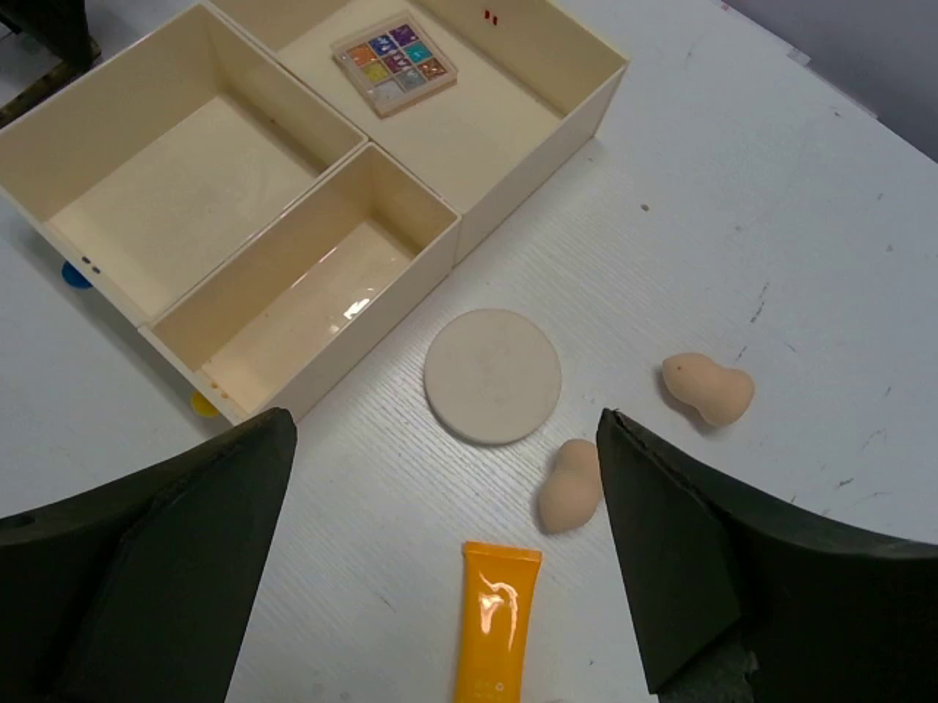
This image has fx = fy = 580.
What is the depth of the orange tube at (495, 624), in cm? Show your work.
Real size ~ 3.8 cm
Endpoints: (461, 622), (528, 626)
Size in the image = sqrt((528 - 461)**2 + (626 - 622)**2) = 67 px
Distance = focal length * real size / size in the image = 580 * 3.8 / 67 = 32.9 cm
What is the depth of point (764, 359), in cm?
40.0
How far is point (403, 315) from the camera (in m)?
0.37
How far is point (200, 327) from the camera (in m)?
0.33
